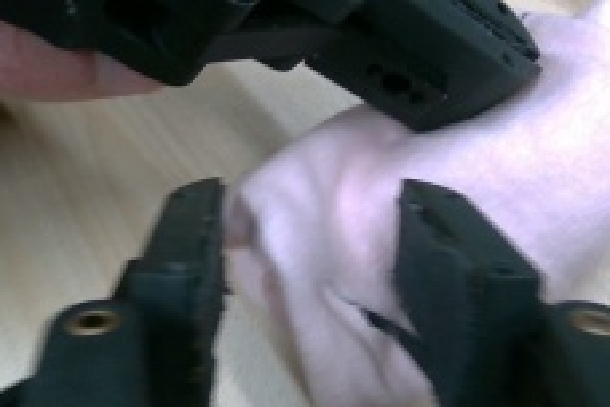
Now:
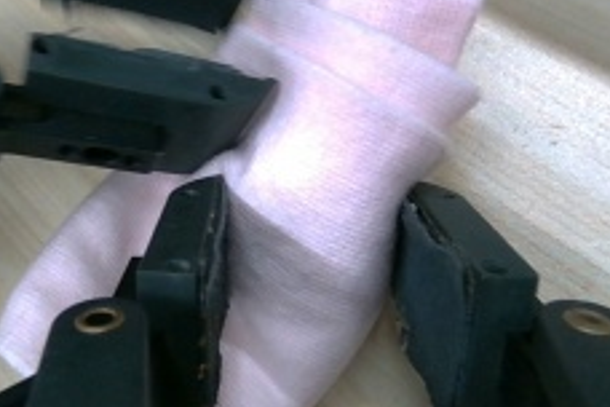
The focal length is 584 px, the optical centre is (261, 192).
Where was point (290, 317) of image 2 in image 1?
hidden
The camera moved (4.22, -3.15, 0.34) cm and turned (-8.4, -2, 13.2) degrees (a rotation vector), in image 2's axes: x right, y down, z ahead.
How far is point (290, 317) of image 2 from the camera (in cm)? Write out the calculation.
In image 1: hidden, so can't triangulate
Depth by eye ≈ 8.8 cm
